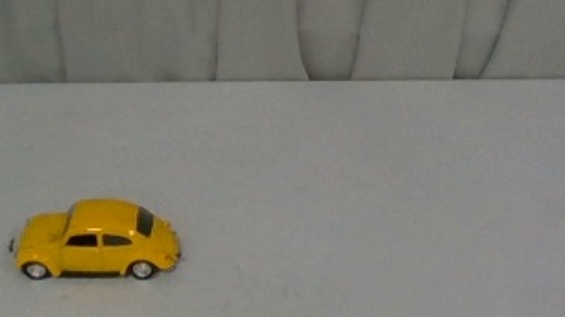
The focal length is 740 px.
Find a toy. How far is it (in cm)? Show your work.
Location: (109, 238)
Endpoints: (21, 239), (178, 239)
Apparent size = 178 - 21 = 157 px
True size ≈ 9.6 cm
Distance from the camera = focal length × true size / apparent size = 740 × 9.6 / 157 = 45.2 cm
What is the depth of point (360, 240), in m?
0.489
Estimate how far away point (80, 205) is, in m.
0.456
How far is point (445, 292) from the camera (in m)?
0.447
